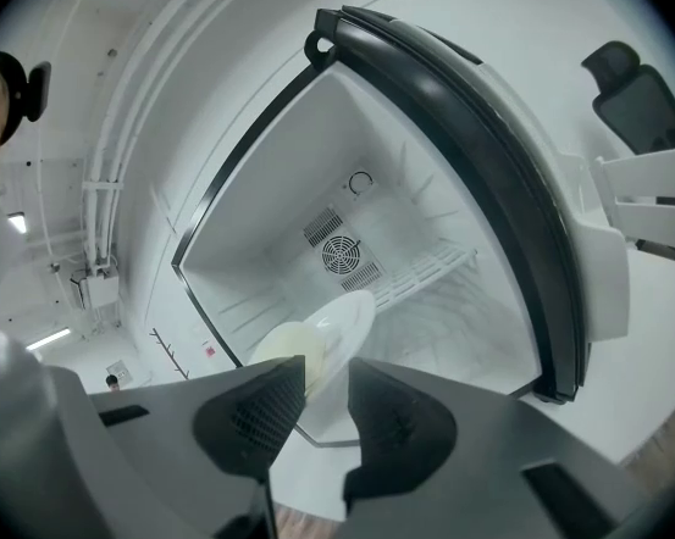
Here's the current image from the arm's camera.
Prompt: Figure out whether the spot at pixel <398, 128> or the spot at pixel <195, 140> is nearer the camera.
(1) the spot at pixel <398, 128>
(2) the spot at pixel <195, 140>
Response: 1

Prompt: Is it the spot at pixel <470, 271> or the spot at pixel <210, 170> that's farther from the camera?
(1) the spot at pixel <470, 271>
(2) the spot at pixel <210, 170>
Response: 2

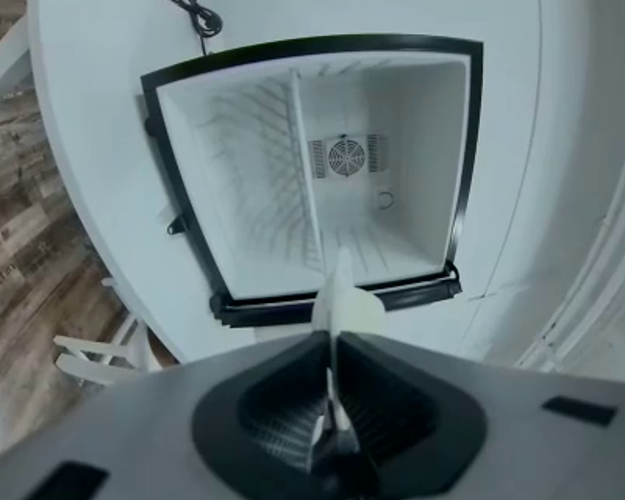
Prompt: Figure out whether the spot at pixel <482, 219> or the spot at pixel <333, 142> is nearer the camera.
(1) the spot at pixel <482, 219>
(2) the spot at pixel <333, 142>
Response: 2

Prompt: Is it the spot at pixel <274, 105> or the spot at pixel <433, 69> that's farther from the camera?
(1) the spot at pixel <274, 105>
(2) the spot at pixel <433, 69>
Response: 1

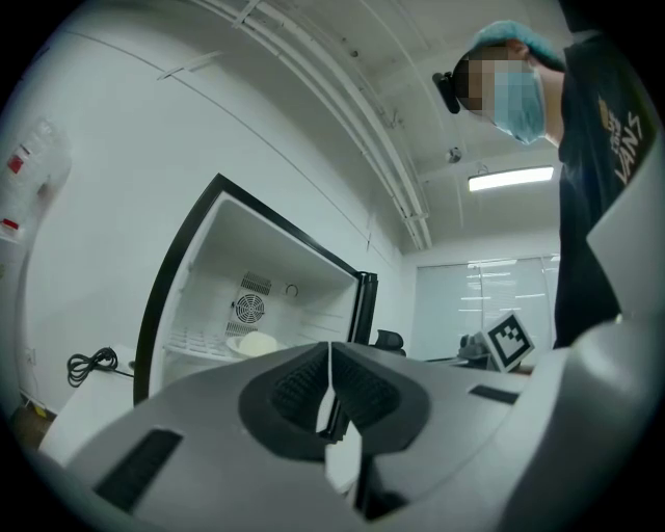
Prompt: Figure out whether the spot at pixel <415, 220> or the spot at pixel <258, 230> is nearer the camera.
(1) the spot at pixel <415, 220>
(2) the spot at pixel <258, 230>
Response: 2

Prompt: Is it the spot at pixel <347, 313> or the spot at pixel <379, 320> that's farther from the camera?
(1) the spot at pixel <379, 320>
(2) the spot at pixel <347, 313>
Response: 1

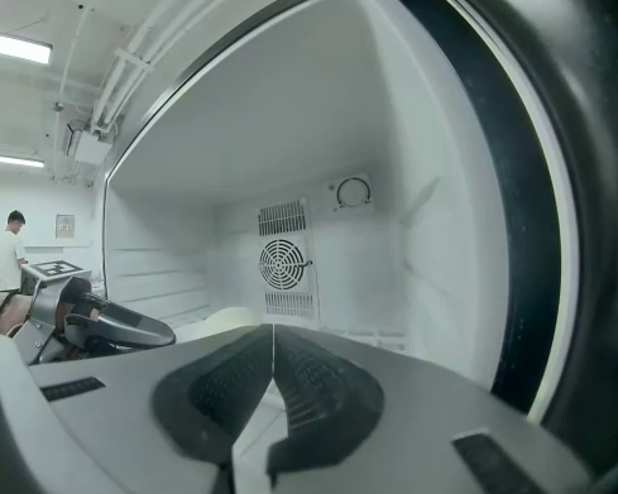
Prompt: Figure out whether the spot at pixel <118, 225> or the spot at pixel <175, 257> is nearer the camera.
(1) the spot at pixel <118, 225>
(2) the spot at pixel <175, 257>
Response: 1

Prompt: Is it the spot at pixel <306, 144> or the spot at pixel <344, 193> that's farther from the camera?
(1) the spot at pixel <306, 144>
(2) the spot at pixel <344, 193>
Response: 2

